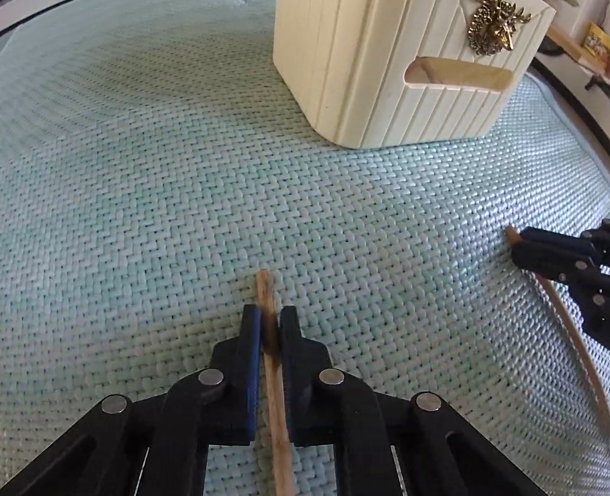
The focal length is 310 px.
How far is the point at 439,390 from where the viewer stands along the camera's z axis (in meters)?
0.119

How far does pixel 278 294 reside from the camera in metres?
0.130

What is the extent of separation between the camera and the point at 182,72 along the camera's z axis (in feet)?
0.634

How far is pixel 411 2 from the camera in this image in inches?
3.68

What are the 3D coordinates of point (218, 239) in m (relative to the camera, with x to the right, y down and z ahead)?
(-0.039, -0.004, 0.138)

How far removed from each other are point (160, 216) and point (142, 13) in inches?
11.85

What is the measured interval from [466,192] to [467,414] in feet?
0.413

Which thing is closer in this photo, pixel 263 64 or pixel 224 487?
pixel 224 487

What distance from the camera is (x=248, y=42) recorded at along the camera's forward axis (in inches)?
8.87

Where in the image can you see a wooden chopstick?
(277, 402)

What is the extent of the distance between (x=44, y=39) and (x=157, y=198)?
0.350m

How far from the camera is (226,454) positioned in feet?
0.320

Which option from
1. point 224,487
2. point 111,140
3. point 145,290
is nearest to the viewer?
point 224,487

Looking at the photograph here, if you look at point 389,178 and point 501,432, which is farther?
point 389,178

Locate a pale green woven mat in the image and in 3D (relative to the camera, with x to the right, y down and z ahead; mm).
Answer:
(116, 184), at (-99, -33, 143)

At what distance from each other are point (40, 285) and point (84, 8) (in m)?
0.433

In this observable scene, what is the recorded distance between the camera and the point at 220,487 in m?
0.091

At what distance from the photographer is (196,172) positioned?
0.502 ft

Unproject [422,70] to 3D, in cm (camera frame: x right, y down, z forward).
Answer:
(6.2, -8.8, 13.3)
